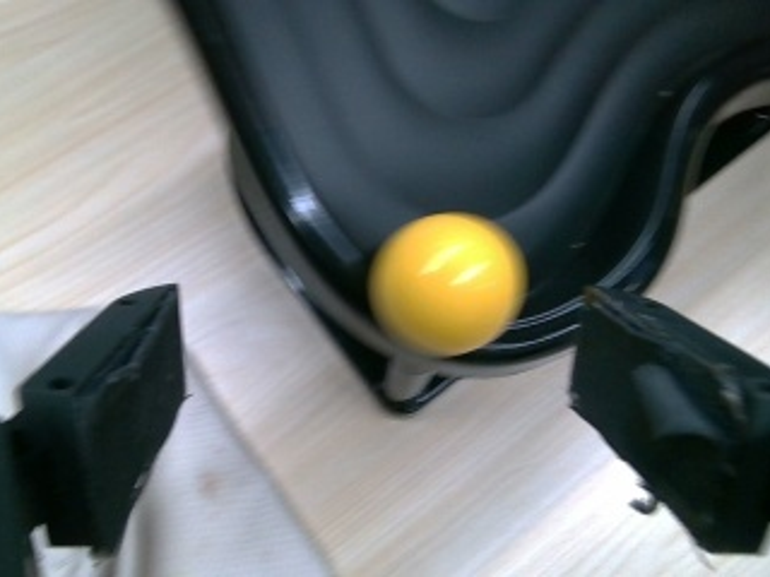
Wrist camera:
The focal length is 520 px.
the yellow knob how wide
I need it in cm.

3.8

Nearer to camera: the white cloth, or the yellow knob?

yellow knob

